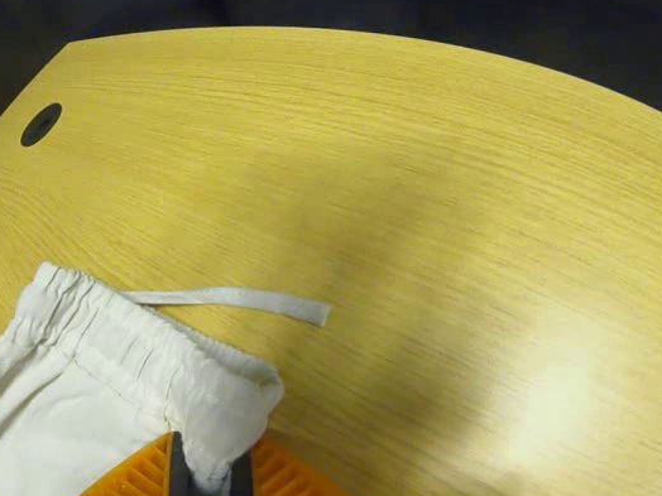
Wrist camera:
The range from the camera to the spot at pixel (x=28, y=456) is 12 cm.
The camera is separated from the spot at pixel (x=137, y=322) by 14 cm.
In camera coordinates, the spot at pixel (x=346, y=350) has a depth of 14 cm.
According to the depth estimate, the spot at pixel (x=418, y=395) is 13 cm from the camera.
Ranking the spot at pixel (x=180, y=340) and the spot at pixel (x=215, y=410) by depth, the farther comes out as the spot at pixel (x=180, y=340).
